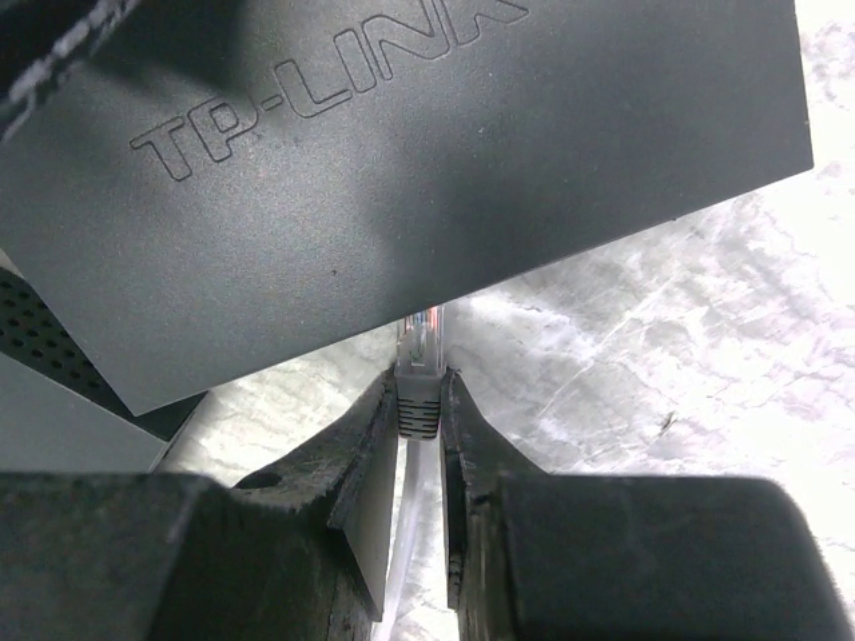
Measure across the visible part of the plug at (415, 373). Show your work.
True span ~ 1.3 cm
Opposite edges: (394, 373), (444, 373)
Span in pixels = 444 - 394 = 50 px
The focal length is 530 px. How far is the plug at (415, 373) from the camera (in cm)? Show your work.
Distance = focal length * true span / span in pixels = 530 * 1.3 / 50 = 13.8 cm
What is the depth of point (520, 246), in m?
0.10
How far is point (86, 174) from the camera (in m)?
0.10
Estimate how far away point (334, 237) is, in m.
0.11
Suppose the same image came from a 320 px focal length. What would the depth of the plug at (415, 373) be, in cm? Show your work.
Distance = focal length * true span / span in pixels = 320 * 1.3 / 50 = 8.3 cm
